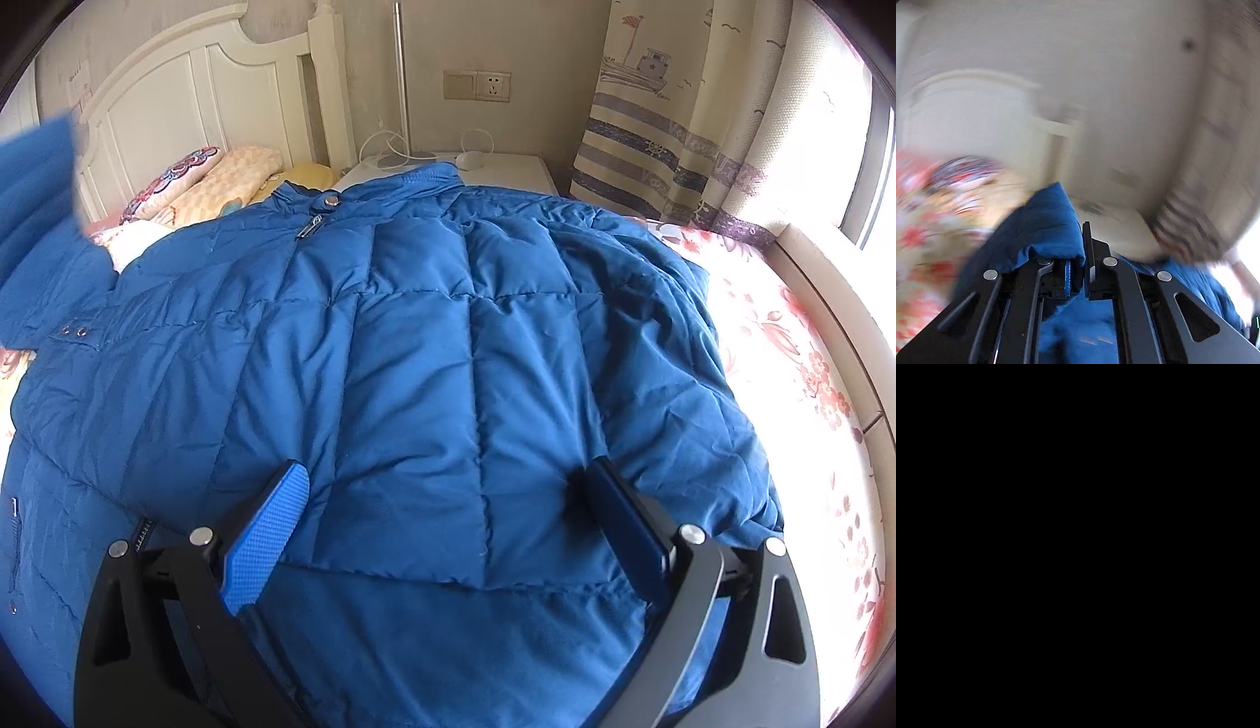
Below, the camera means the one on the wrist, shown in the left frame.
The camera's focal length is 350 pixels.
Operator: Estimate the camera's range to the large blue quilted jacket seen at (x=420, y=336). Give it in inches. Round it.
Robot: 5 inches
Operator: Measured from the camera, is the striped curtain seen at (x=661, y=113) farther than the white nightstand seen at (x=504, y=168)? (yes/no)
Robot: no
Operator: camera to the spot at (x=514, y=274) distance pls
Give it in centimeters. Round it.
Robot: 15 centimeters
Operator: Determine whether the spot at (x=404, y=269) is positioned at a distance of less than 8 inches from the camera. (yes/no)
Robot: yes
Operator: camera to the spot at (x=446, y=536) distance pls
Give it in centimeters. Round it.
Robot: 9 centimeters
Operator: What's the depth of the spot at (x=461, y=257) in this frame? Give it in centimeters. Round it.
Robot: 16 centimeters
